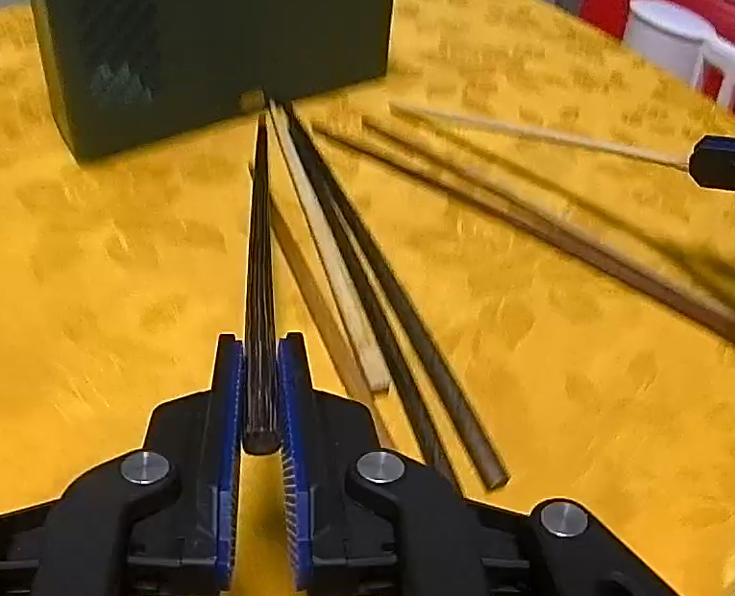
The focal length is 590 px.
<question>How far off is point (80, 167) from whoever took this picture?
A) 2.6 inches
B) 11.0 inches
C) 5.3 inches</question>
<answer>B)</answer>
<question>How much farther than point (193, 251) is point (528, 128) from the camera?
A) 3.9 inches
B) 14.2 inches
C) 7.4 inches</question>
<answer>A)</answer>
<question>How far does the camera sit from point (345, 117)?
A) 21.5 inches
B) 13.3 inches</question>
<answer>B)</answer>
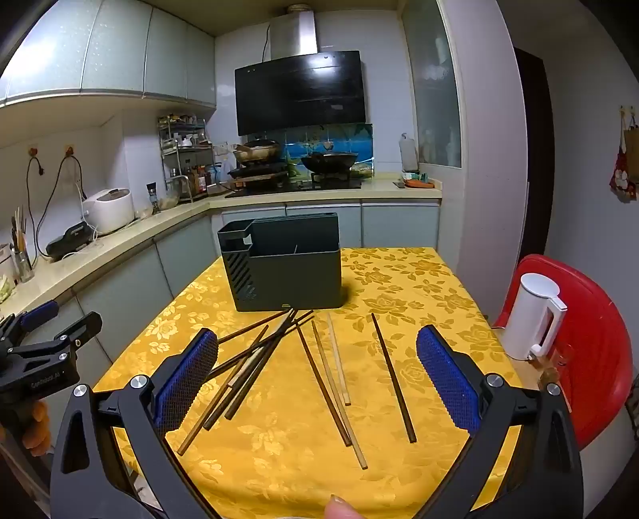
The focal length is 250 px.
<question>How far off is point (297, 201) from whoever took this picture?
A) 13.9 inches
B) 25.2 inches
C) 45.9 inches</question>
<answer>C)</answer>
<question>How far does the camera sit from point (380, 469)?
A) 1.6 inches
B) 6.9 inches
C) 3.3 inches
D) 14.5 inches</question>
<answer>B)</answer>
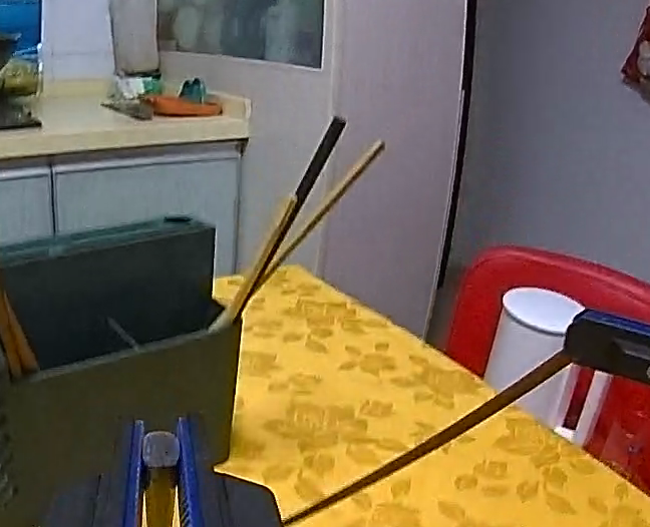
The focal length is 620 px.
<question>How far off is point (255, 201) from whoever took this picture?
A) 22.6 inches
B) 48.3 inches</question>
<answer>B)</answer>
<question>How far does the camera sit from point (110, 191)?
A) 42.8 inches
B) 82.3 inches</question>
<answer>A)</answer>
